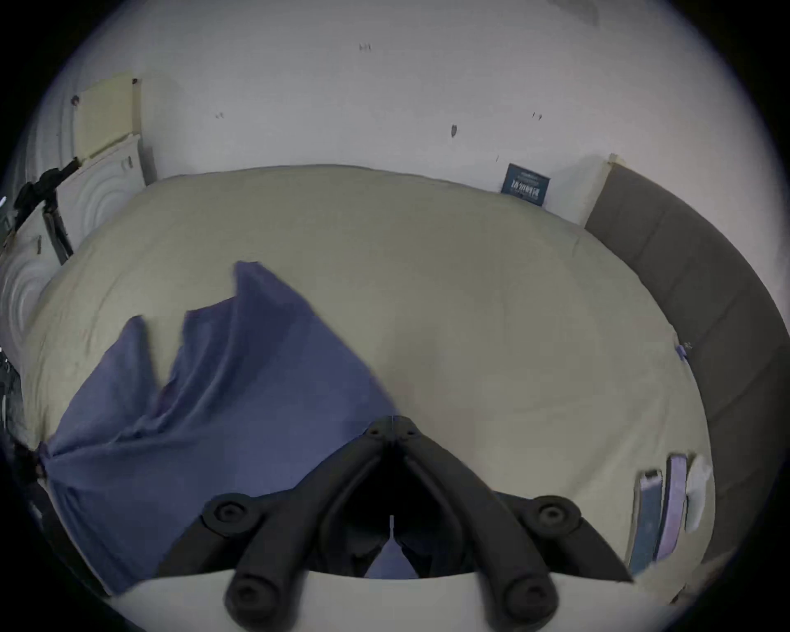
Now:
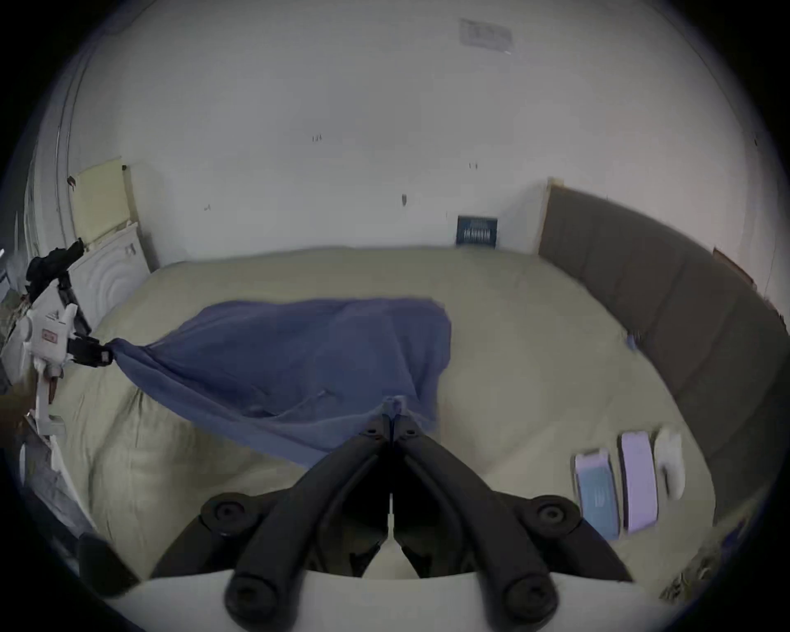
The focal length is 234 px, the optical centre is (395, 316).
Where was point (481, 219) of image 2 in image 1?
[533, 174]
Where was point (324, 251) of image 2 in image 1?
[348, 169]
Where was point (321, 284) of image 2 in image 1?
[345, 199]
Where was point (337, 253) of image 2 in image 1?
[364, 172]
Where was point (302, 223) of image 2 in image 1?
[323, 138]
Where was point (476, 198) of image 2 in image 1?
[532, 150]
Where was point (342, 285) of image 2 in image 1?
[375, 204]
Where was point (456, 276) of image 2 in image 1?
[515, 224]
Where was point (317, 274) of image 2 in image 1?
[340, 189]
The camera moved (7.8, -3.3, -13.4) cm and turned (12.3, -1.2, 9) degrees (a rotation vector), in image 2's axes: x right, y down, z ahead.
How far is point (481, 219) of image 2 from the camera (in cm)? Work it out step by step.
Same point in image 1: (533, 174)
Lens distortion: too large to triangulate
Depth by eye: about 87.1 cm
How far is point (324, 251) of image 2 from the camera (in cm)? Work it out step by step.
Same point in image 1: (348, 169)
Lens distortion: too large to triangulate
Depth by eye: about 79.8 cm
